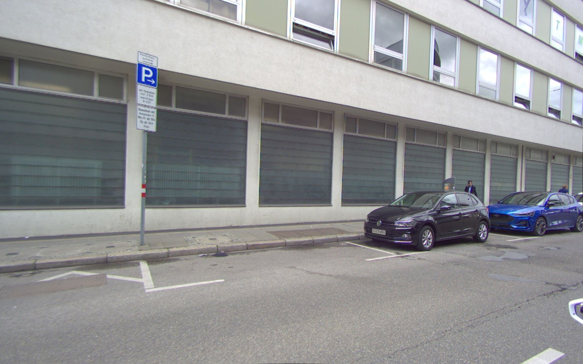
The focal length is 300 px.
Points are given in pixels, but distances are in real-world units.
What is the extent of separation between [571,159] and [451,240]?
21.3 meters

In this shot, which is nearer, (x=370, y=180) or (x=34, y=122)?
(x=34, y=122)

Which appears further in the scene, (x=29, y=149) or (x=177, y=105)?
(x=177, y=105)

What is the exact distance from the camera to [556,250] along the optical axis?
7256 mm

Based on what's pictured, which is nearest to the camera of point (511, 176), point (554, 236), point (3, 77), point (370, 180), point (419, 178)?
point (3, 77)

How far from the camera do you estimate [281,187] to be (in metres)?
10.4

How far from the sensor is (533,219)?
32.6ft

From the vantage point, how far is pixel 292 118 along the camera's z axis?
42.2 feet

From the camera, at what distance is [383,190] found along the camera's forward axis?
41.4 feet

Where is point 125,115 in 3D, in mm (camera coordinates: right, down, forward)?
(-4403, -1724, 7831)

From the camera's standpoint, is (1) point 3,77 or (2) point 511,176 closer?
(1) point 3,77

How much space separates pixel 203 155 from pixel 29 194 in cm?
413

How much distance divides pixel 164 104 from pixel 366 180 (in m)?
7.95

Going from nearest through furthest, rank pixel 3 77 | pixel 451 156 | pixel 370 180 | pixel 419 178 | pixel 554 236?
pixel 3 77 < pixel 554 236 < pixel 370 180 < pixel 419 178 < pixel 451 156

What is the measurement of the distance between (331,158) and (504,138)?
11905 millimetres

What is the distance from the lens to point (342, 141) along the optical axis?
450 inches

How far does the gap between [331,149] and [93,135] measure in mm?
7419

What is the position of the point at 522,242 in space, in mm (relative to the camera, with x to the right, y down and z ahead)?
(6178, 1522, 8082)

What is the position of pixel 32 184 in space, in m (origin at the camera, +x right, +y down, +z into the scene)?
(-6.17, 0.00, 7.07)

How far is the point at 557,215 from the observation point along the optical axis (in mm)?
10610

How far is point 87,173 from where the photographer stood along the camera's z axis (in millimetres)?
7612

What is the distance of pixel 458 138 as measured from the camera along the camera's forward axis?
15085 mm

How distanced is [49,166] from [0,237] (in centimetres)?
176
